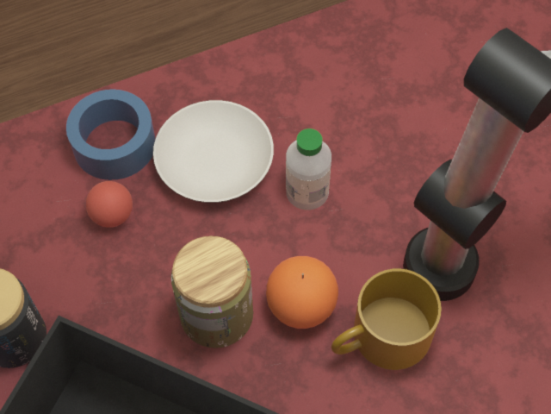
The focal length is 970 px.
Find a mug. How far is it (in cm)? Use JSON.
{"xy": [394, 319], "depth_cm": 113.5}
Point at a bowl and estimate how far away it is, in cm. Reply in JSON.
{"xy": [213, 151], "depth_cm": 125.1}
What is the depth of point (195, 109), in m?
1.26
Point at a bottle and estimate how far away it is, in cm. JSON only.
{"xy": [308, 171], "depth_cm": 113.6}
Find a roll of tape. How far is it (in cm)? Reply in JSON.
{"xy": [104, 112], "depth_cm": 126.0}
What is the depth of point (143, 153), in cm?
122.0
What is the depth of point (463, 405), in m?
1.09
